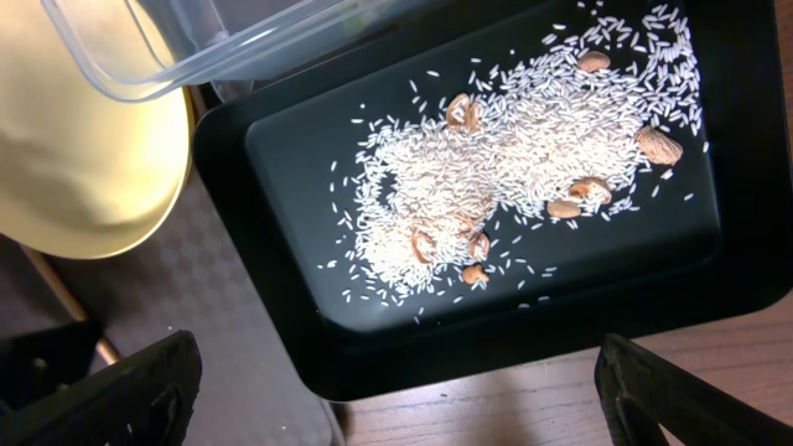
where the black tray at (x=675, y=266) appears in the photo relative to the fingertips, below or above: above
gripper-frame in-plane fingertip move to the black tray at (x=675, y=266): 168 mm to the right and 52 mm down
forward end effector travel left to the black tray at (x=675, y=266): 134 mm
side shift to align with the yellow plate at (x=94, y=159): 197 mm to the left
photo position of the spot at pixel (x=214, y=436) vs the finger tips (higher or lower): lower
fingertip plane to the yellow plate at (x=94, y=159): 182 mm
